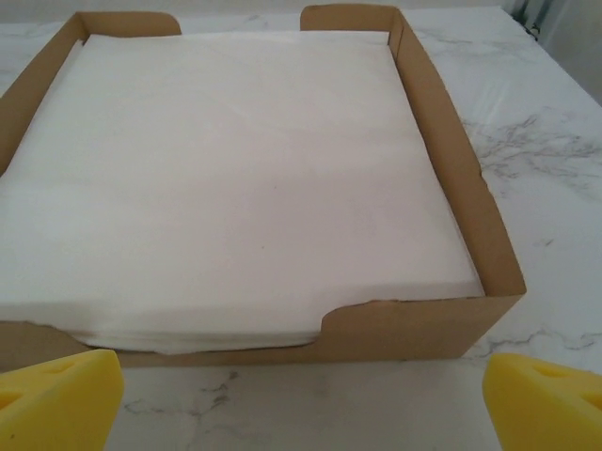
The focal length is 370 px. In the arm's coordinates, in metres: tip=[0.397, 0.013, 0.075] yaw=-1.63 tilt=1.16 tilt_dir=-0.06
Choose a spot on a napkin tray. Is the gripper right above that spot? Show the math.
Napkin tray: pixel (433, 324)
Going straight down, the gripper lands at: (303, 426)
Gap right in the picture ≈ 0.045 m
Gap up in the picture ≈ 0.024 m
Picture right, in the arm's axes = (cos(yaw), sin(yaw)) = (cos(-1.63), sin(-1.63)) = (-0.059, -0.998)
Picture up, in the arm's axes = (-sin(yaw), cos(yaw)) = (0.998, -0.059)
Move = gap right × picture right + gap up × picture up = 0.045 × (-0.059, -0.998) + 0.024 × (0.998, -0.059) = (0.021, -0.046) m
Goal = tip + move = (0.397, 0.013) + (0.021, -0.046) = (0.418, -0.033) m
Distance to move = √(0.021² + (-0.046)²) = 0.051 m
Lined up (within 0.02 m)? 0.051 ≥ 0.02, so no
